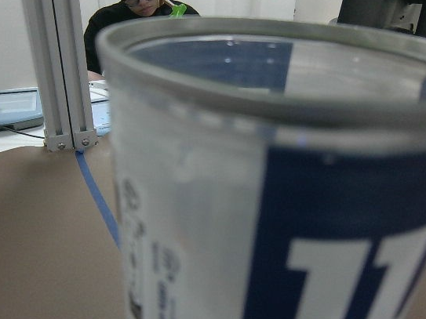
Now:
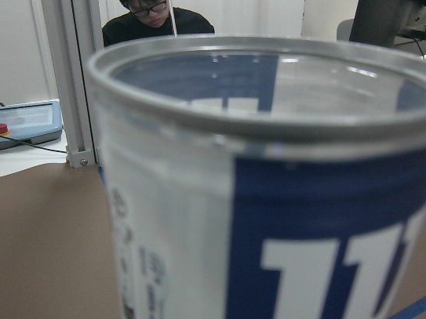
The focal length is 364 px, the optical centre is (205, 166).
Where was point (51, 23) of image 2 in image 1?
[29, 5]
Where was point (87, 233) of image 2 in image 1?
[60, 216]
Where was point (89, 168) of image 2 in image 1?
[67, 152]
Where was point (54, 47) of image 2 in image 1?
[32, 30]
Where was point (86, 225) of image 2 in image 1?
[60, 207]
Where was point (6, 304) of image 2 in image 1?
out of view
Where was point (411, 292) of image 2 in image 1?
hidden
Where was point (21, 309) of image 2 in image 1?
out of view
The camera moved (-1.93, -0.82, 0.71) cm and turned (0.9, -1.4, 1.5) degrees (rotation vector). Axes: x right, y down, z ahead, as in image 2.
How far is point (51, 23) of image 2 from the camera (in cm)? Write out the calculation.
Same point in image 1: (29, 5)
Lens distortion: small
Corrected for the turn = (29, 5) rotated by (-0.9, 1.4, -1.5) degrees = (37, 18)
Shift in x = 37 - 51 = -14 px
Pixels from centre = 37 - 205 = -168 px
Depth = (focal length · move right - pixels from centre · move ahead) / shift = (364 · (-1.93) - (-168) · 0.71) / (-14) = (-702.52 - (-119.28)) / (-14) = -583.24 / (-14) = 41.7 cm
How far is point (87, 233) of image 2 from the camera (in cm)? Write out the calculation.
Same point in image 1: (60, 216)
Lens distortion: small
Corrected for the turn = (60, 216) rotated by (-0.9, 1.4, -1.5) degrees = (71, 225)
Shift in x = 71 - 87 = -16 px
Pixels from centre = 71 - 205 = -134 px
Depth = (focal length · move right - pixels from centre · move ahead) / shift = (364 · (-1.93) - (-134) · 0.71) / (-16) = (-702.52 - (-95.14)) / (-16) = -607.38 / (-16) = 38.0 cm
